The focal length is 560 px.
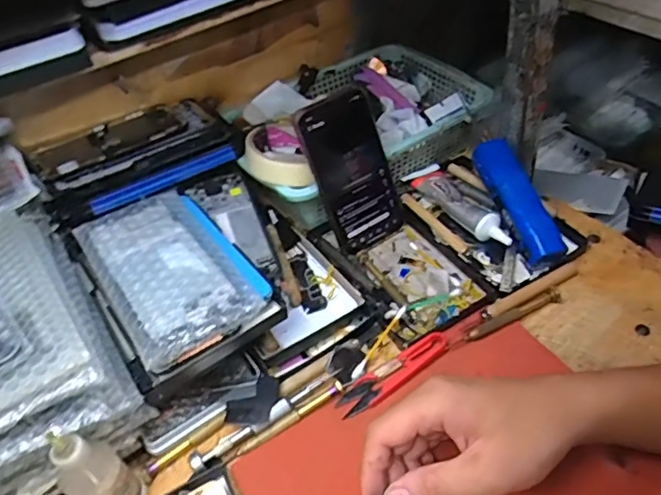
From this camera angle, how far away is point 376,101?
63.2 centimetres

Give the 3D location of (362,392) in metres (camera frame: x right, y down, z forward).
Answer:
(0.026, 0.114, 0.438)

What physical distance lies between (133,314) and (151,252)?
2.43 inches

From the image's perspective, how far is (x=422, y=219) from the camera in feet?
1.795

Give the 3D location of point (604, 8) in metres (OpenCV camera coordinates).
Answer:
(0.210, -0.183, 0.411)

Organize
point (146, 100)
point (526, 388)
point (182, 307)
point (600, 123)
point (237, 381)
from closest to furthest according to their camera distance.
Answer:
point (526, 388)
point (182, 307)
point (237, 381)
point (146, 100)
point (600, 123)

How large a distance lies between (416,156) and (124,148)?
0.286 meters

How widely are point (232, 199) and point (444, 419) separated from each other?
31.7 cm

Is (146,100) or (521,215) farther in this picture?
(146,100)

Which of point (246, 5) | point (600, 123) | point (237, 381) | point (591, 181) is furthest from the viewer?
point (600, 123)

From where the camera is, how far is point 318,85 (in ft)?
2.161

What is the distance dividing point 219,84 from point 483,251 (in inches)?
12.89

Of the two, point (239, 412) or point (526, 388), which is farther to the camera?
point (239, 412)

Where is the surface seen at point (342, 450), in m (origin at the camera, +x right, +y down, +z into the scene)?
(0.009, 0.148, 0.408)

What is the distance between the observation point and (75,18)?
43.2 cm

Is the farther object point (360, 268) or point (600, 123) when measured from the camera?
point (600, 123)

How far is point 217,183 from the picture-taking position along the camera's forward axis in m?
0.567

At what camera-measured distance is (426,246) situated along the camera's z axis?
21.03 inches

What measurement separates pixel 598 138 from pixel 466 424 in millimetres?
596

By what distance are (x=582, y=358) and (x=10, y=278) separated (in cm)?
42.2

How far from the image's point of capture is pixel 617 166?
2.203ft

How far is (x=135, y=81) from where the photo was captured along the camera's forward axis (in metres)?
0.551

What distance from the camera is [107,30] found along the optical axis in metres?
0.452
